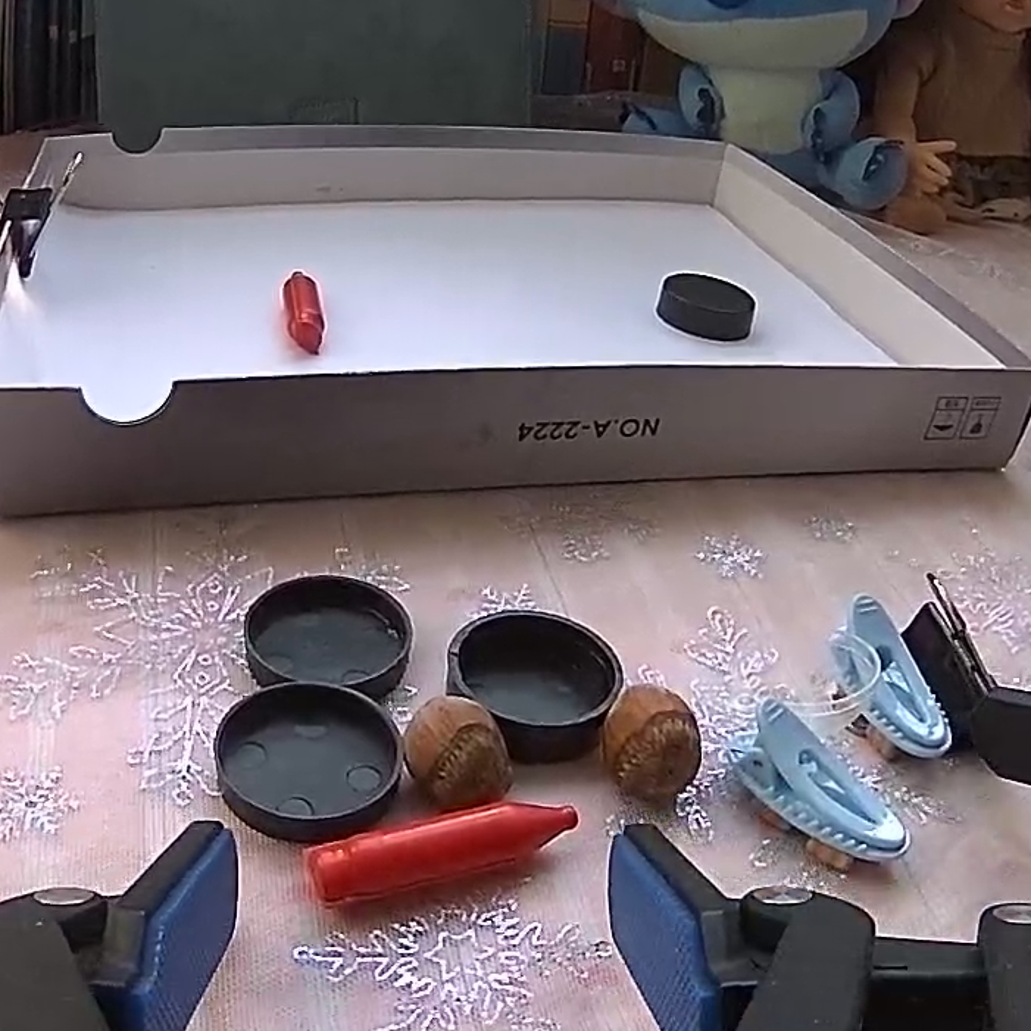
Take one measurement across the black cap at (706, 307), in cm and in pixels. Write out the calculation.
True size: about 3.3 cm
Edges: (659, 294), (753, 320)
Apparent size = sqrt((753 - 659)^2 + (320 - 294)^2) = 98 px
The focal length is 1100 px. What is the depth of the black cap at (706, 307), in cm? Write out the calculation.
Distance from the camera = focal length * true size / apparent size = 1100 * 3.3 / 98 = 37.0 cm
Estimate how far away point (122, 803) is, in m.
0.186
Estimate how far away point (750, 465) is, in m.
0.286
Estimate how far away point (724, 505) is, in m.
0.278
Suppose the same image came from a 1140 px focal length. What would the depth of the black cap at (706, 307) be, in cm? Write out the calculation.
Distance from the camera = focal length * true size / apparent size = 1140 * 3.3 / 98 = 38.4 cm
